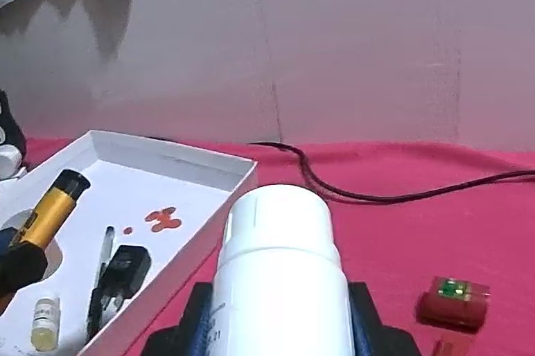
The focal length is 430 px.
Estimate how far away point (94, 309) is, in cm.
29.7
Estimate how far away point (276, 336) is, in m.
0.085
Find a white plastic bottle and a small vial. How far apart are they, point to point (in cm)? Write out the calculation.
White plastic bottle: pixel (281, 303), depth ~ 9.1 cm
Small vial: pixel (46, 318), depth ~ 27.7 cm
Gap across the image ~ 19.3 cm
Depth gap = 27.7 - 9.1 = 18.6 cm
Distance = sqrt(gap across the image**2 + depth gap**2) = sqrt(19.3**2 + 18.6**2) = 26.8 cm
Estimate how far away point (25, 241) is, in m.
0.165
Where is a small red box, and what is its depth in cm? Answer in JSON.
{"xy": [452, 301], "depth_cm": 24.4}
